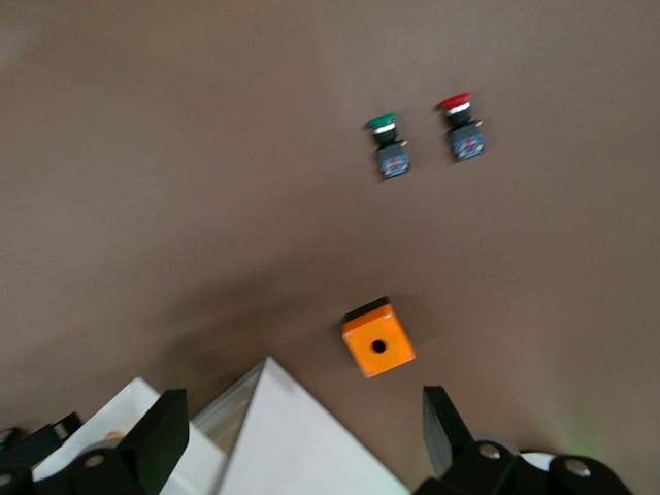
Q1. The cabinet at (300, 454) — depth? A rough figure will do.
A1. The camera is 52 cm from the cabinet at (300, 454).

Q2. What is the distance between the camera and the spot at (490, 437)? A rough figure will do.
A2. It's roughly 66 cm from the lens.

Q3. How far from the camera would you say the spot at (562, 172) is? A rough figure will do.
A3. The camera is 53 cm from the spot at (562, 172).

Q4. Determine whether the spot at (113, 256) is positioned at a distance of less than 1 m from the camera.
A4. Yes

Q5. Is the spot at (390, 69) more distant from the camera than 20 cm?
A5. Yes

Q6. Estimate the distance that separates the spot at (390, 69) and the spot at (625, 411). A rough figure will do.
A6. It's about 64 cm.

